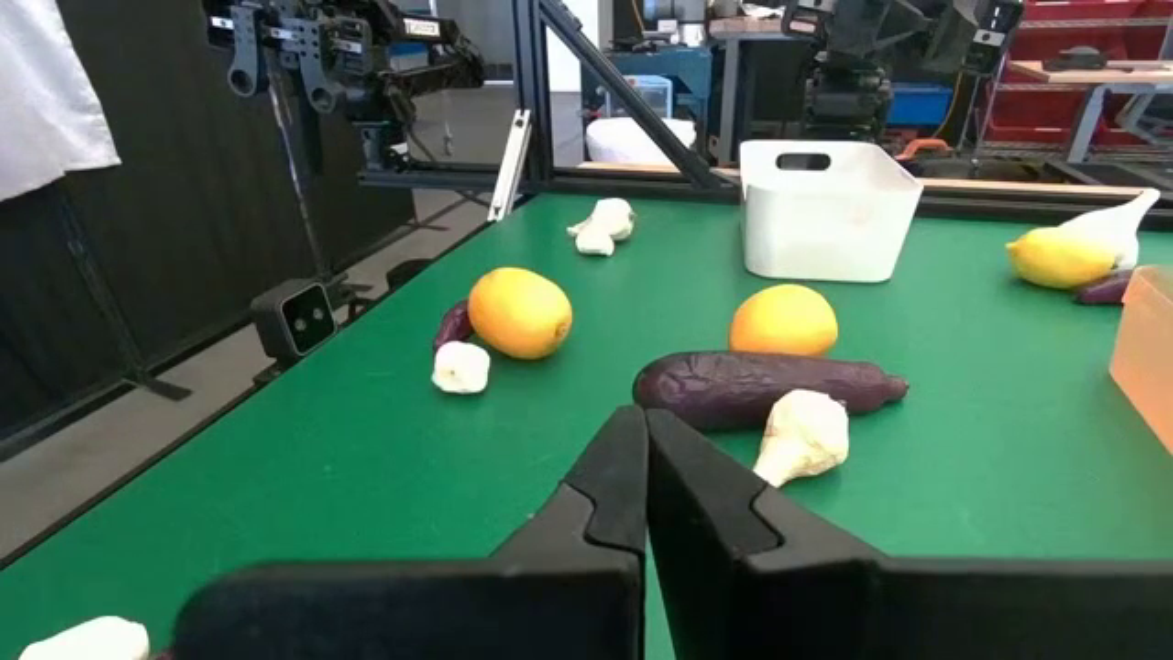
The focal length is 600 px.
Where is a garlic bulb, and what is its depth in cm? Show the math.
Position in the image: (803, 442)
Edges: (796, 477), (821, 392)
Span in pixels = √((821 − 796)² + (477 − 392)²) = 89 px
True span ≈ 4.5 cm
Distance = focal length × true span ÷ span in pixels = 600 × 4.5 ÷ 89 = 30.3 cm
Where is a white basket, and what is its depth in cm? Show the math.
Position in the image: (829, 211)
Edges: (745, 211), (913, 211)
Span in pixels = 913 − 745 = 168 px
True span ≈ 13.0 cm
Distance = focal length × true span ÷ span in pixels = 600 × 13.0 ÷ 168 = 46.4 cm
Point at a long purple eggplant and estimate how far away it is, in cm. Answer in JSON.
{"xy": [719, 385], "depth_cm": 31.7}
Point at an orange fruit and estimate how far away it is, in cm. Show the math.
Position in the image: (519, 305)
Edges: (472, 289), (565, 336)
Span in pixels = √((565 − 472)² + (336 − 289)²) = 104 px
True span ≈ 7.0 cm
Distance = focal length × true span ÷ span in pixels = 600 × 7.0 ÷ 104 = 40.4 cm
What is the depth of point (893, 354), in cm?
39.9
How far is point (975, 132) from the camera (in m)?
3.343
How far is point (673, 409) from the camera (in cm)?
31.8
